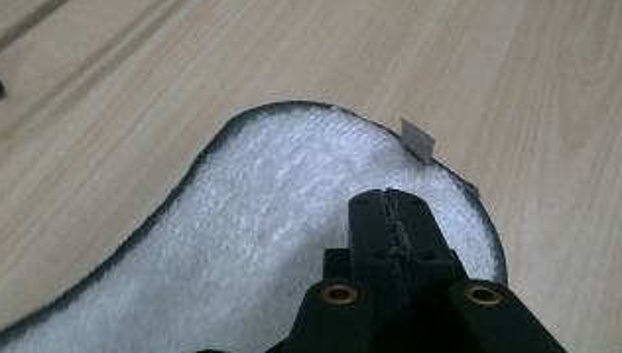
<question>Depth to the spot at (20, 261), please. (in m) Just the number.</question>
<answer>0.123</answer>
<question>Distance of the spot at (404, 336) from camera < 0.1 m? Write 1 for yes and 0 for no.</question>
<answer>1</answer>
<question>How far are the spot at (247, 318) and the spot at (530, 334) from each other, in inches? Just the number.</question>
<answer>3.2</answer>
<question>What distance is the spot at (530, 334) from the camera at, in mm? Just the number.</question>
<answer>57</answer>
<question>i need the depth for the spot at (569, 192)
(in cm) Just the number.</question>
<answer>14.8</answer>
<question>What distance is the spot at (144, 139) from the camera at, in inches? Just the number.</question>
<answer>5.7</answer>
